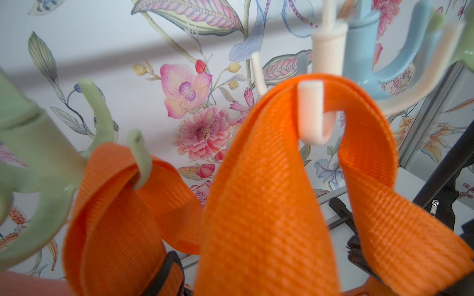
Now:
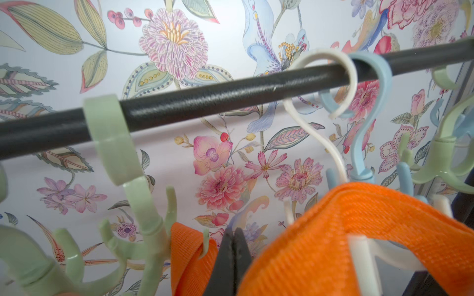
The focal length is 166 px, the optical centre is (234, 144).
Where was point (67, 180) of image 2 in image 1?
out of view
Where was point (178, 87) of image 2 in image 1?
out of view
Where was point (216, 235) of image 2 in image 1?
[202, 188]
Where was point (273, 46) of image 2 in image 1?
out of view
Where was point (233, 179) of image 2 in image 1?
[216, 123]
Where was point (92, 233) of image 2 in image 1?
hidden
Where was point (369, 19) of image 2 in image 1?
out of view
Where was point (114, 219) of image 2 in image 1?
hidden
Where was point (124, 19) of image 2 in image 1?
out of view
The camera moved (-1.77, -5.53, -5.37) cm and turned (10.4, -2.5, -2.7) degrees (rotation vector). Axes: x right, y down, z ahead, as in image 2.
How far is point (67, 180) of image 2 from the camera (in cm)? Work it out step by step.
Same point in image 1: out of view, so can't triangulate
Depth by eye ≈ 28.8 cm
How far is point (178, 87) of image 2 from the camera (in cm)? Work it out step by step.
Same point in image 1: out of view, so can't triangulate
Depth by eye ≈ 28.8 cm
